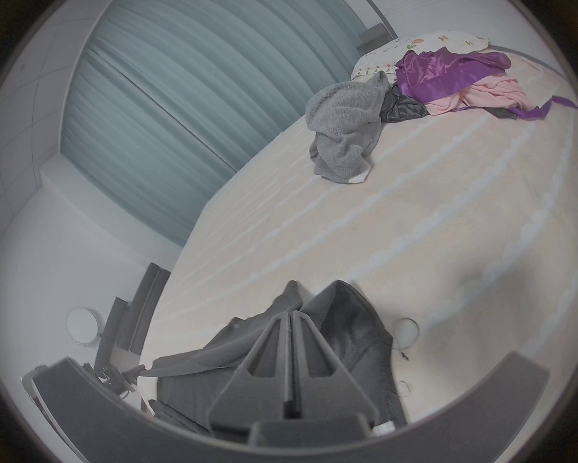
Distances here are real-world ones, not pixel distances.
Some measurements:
**Question:** How far is it from point [213, 124] over to point [151, 199]?
**Answer:** 51.0 inches.

**Question:** What's the distance to point [213, 124] from the camera position?
**Answer:** 45.2 inches.

**Question:** Check whether the distance from the camera to point [197, 170] is below 20 inches. Return a boolean.
**Answer:** False

